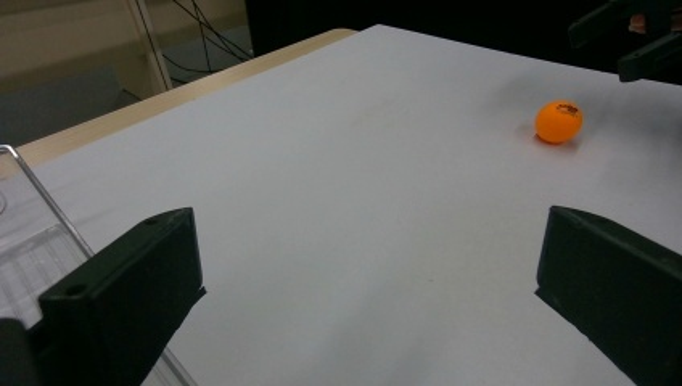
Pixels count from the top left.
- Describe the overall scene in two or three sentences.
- A white tabletop with a light wooden edge holds a small orange ball, with dark gripper fingers reaching in from both sides of the view. A clear container is partly visible at the left, and more dark gripper-like parts appear in the upper right corner. Behind the table are some dark cables and a black background.
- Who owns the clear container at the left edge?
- Can't tell from the photo.
- Now determine: the point at (467, 311) or the ball @ (558, 121), which is farther from the camera?
- the ball @ (558, 121)
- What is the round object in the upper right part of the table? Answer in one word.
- Ball
